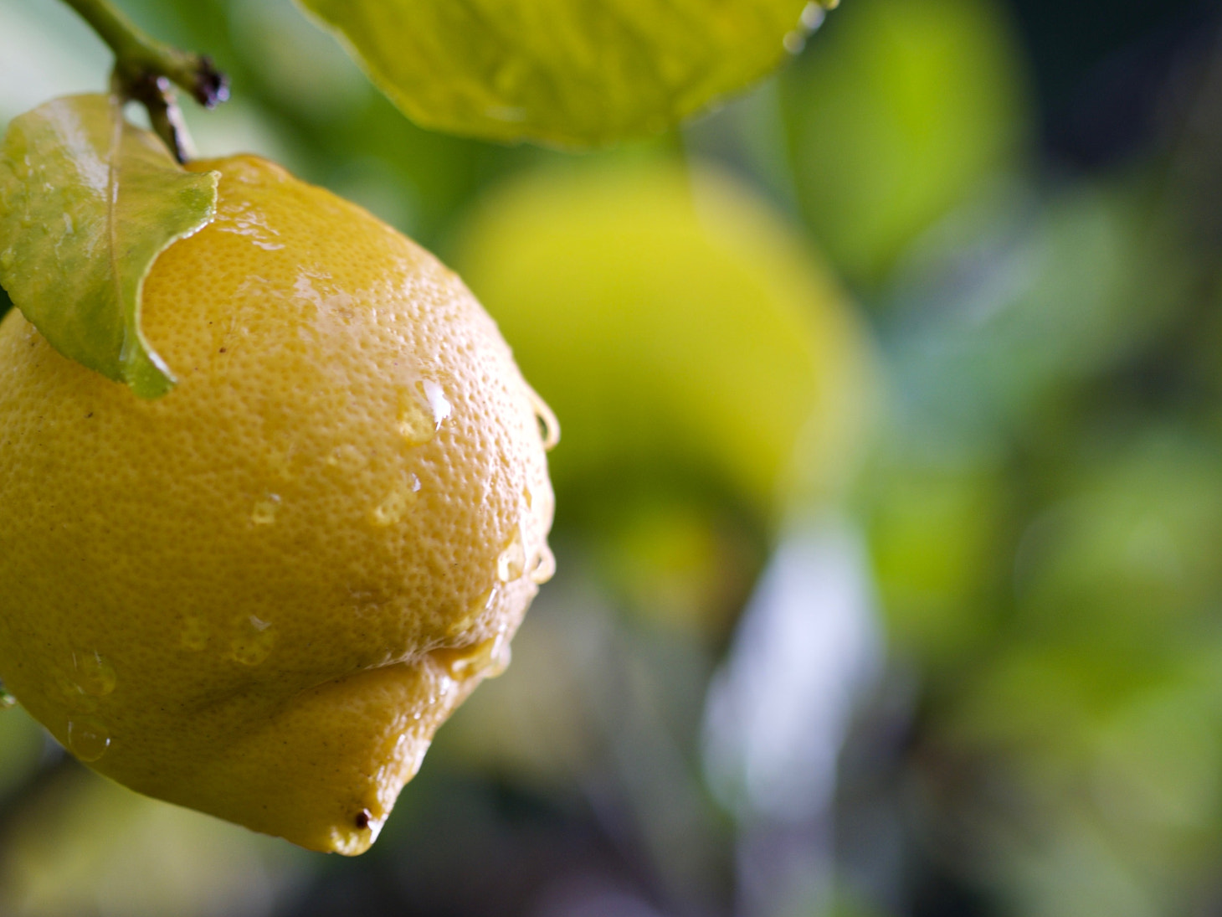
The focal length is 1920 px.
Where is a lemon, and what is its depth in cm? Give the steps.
Location: (257, 517)
Edges: (124, 784), (396, 234)
Size in pixels = sqrt((396 - 124)^2 + (784 - 234)^2) = 614 px
Real size: about 7.0 cm
Depth = focal length * real size / size in pixels = 1920 * 7.0 / 614 = 21.9 cm
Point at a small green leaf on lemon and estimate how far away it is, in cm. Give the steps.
Location: (91, 229)
Edges: (70, 98), (115, 379)
Size in pixels = sqrt((115 - 70)^2 + (379 - 98)^2) = 285 px
Real size: about 3.1 cm
Depth = focal length * real size / size in pixels = 1920 * 3.1 / 285 = 20.9 cm
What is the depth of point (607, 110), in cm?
25.6
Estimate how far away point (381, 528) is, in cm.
21.5
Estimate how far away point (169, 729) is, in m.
0.221
